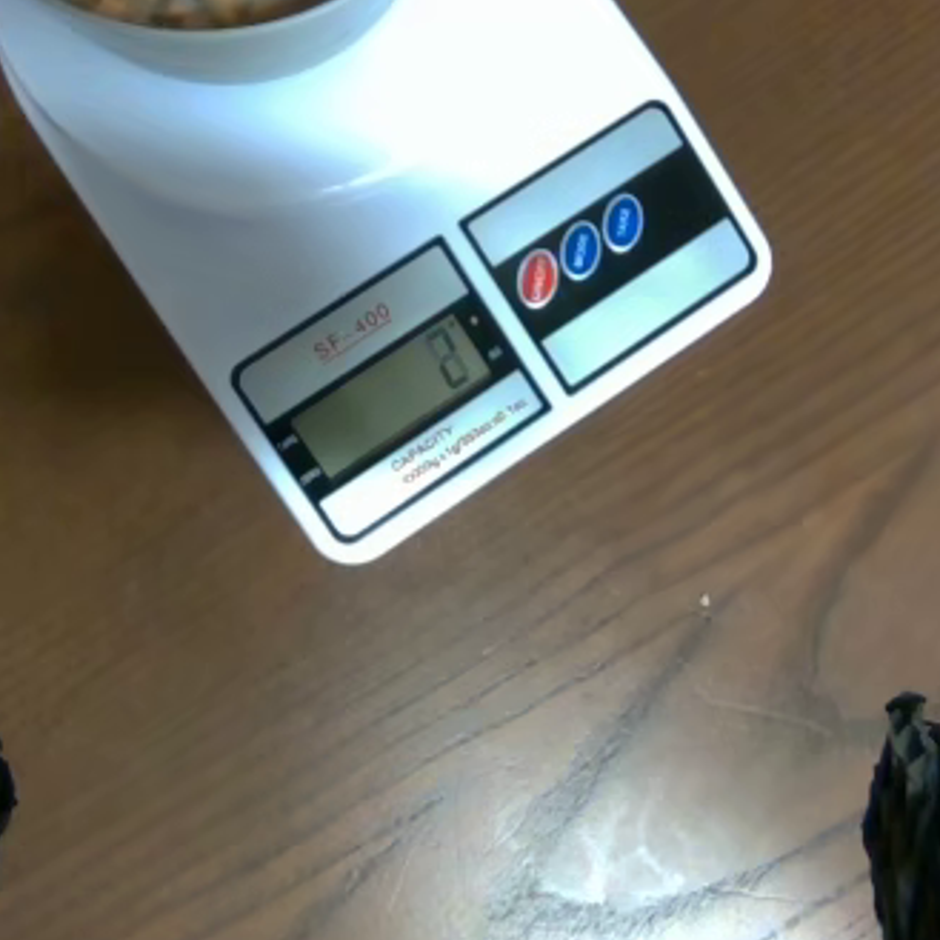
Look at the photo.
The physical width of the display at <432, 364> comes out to 1.9 cm.
